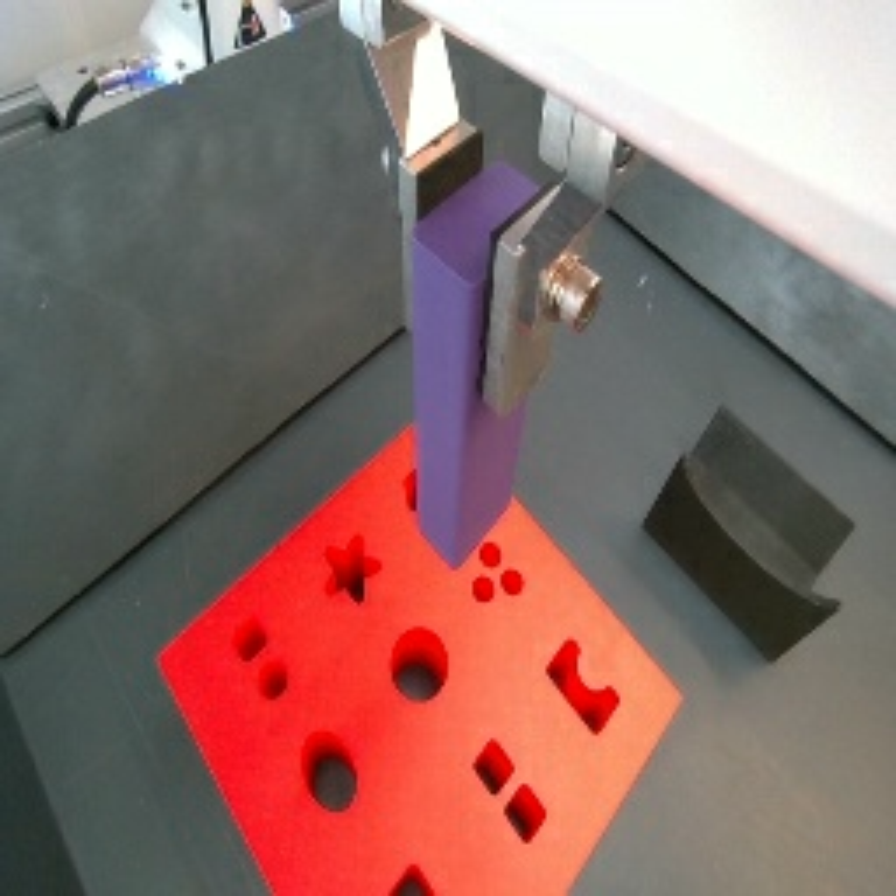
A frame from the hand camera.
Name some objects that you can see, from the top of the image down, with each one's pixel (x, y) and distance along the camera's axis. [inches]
- black curved block: [754, 533], 17.6 in
- red board with holes: [372, 715], 12.7 in

